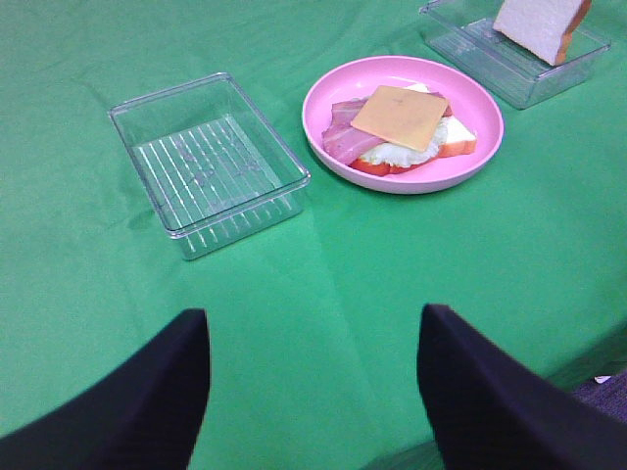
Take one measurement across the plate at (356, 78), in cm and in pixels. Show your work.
Real size ≈ 20.7 cm
Edges: (303, 124), (503, 124)
Size in the image = 503 - 303 = 200 px
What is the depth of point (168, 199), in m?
0.475
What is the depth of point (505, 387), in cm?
8.1
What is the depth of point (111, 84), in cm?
59.9
